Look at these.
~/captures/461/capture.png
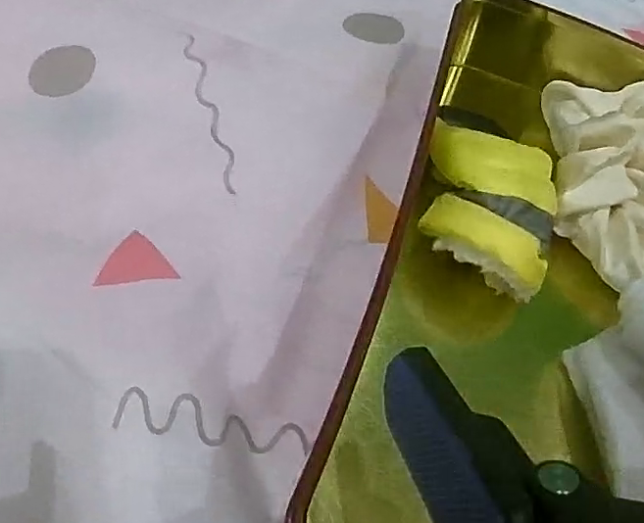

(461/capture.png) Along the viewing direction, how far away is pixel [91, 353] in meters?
Depth: 0.182 m.
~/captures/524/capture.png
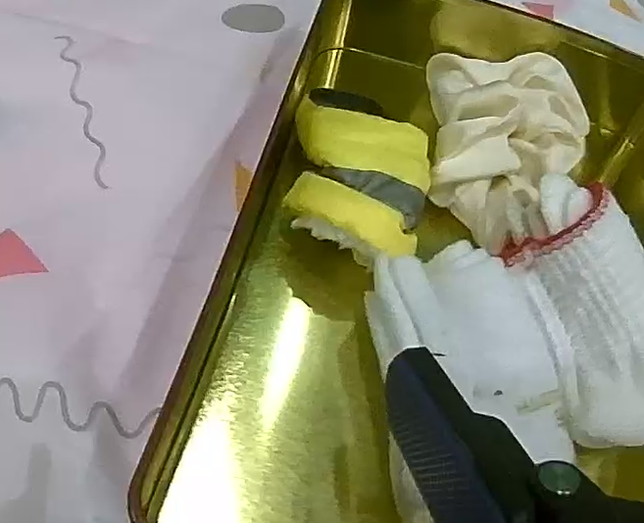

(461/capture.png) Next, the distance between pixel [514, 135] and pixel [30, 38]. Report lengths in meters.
Best guess: 0.234 m.
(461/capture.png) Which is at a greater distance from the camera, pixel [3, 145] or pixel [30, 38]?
Pixel [30, 38] sits farther back.
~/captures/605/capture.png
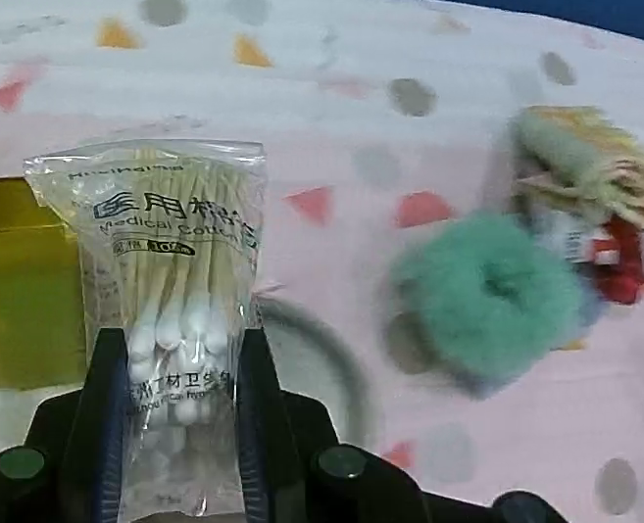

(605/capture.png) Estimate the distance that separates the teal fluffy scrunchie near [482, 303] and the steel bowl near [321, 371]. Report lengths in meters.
Around 0.081 m, point to point.
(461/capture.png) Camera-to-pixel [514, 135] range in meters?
I'd estimate 0.262 m.
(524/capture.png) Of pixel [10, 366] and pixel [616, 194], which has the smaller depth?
Should be pixel [10, 366].
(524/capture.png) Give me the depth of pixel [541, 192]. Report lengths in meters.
Approximately 0.192 m.
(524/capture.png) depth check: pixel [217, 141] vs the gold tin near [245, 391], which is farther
Pixel [217, 141], I'd say.
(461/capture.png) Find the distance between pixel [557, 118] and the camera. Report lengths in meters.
Close to 0.237 m.
